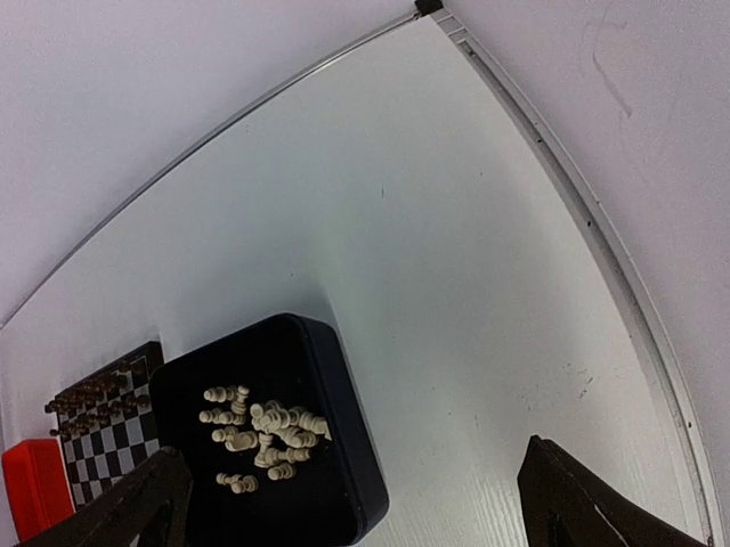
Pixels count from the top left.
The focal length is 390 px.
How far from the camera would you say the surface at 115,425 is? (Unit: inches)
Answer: Approximately 15.7 inches.
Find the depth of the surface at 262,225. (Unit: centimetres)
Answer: Estimated at 39.5 centimetres.
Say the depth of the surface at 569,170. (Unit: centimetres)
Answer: 28.9 centimetres from the camera.
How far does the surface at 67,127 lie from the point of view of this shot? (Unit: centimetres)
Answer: It's about 38.4 centimetres away.
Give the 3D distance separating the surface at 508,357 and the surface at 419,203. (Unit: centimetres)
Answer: 14.9 centimetres or so.
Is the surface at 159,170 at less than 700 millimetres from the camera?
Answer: Yes
